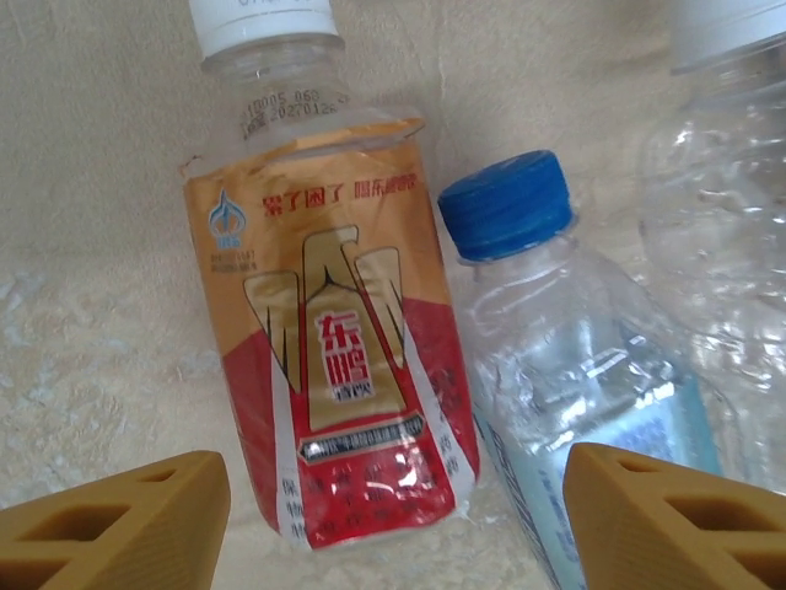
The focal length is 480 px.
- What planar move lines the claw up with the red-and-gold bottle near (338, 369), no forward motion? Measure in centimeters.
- Left: 1.1 cm / up: 1.4 cm
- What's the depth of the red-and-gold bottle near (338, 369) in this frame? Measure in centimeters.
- Approximately 9.9 cm
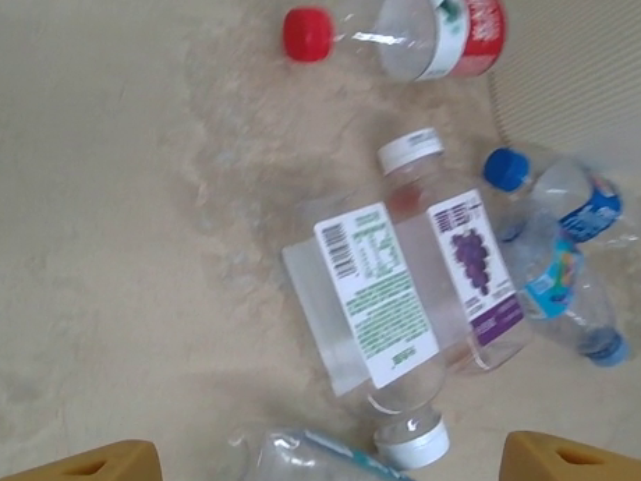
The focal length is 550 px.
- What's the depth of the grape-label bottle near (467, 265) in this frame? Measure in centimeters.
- Approximately 34.3 cm
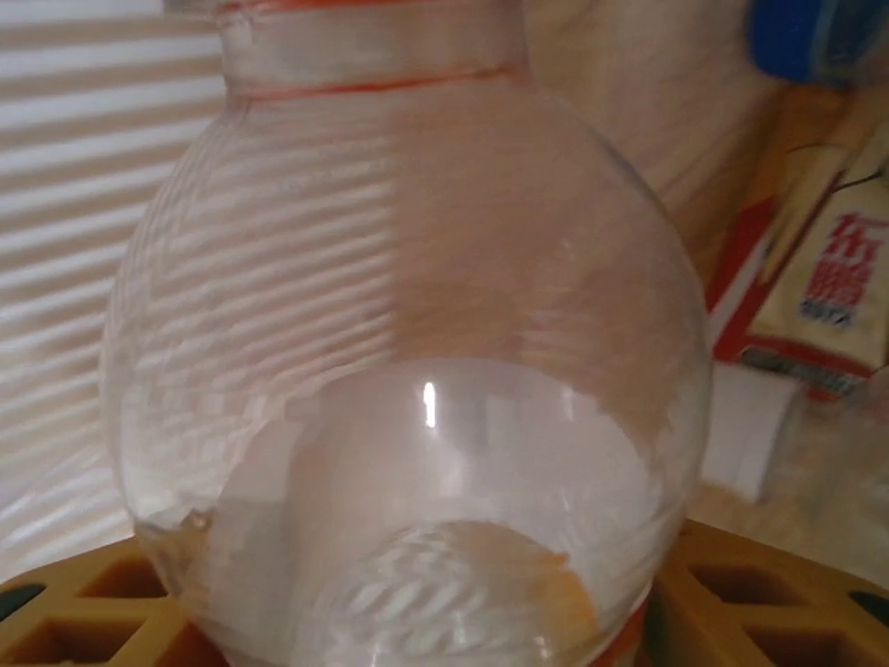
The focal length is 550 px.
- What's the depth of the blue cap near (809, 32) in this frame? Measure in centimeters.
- Approximately 11.9 cm
